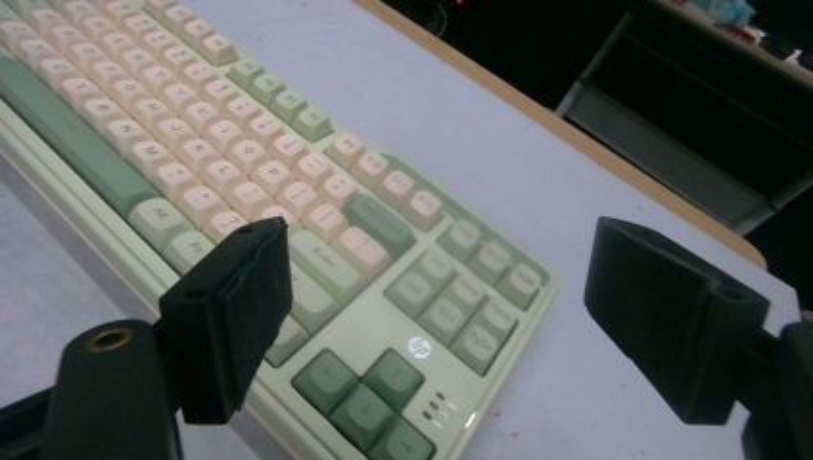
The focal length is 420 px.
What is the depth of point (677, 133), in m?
1.436
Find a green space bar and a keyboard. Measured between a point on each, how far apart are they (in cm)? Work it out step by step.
Green space bar: at (52, 119), depth ≈ 19.2 cm
Keyboard: at (167, 138), depth ≈ 20.8 cm
Gap across the image ≈ 4.5 cm
Depth gap = 20.8 − 19.2 = 1.6 cm
Distance = √(gap across the image² + depth gap²) = √(4.5² + 1.6²) = 4.8 cm
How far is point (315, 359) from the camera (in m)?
0.161
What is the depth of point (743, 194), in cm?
139.5
